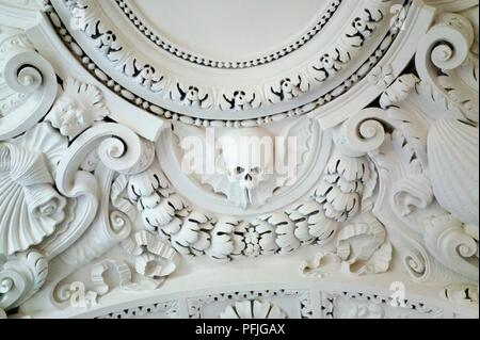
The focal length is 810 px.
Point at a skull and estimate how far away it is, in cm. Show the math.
Pixel: (248, 156)
Edges: (248, 128), (249, 189)
Size in pixels = √((249 - 248)² + (189 - 128)²) = 61 px
Physical size ≈ 21.0 cm
Depth = focal length × physical size / size in pixels = 810 × 21.0 / 61 = 278.9 cm
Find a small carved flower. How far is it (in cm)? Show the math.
Pixel: (77, 109)
Edges: (57, 128), (97, 90)
Size in pixels = √((97 - 57)² + (128 - 90)²) = 55 px
Physical size ≈ 19.0 cm
Depth = focal length × physical size / size in pixels = 810 × 19.0 / 55 = 279.8 cm
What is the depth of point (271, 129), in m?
2.855
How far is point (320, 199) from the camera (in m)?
2.853
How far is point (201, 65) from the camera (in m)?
2.809
